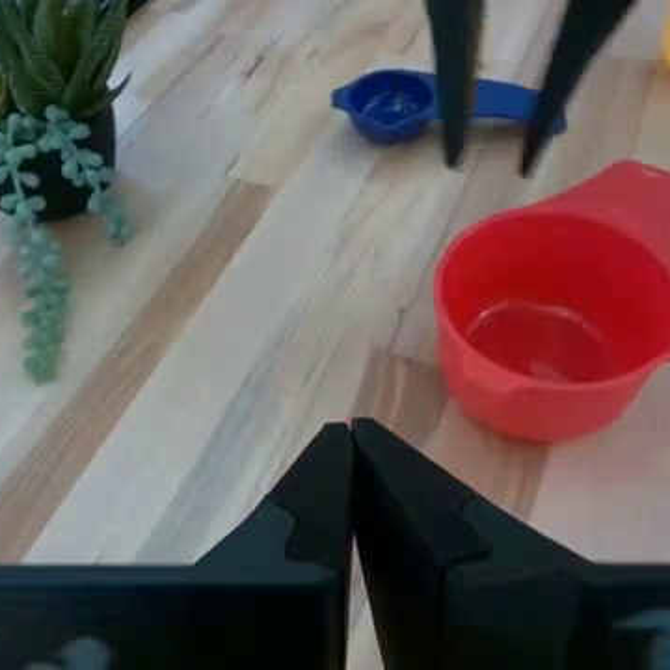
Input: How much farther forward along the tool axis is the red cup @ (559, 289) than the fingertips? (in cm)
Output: ~15.7 centimetres
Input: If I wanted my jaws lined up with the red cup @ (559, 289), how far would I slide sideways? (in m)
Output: right: 0.106 metres
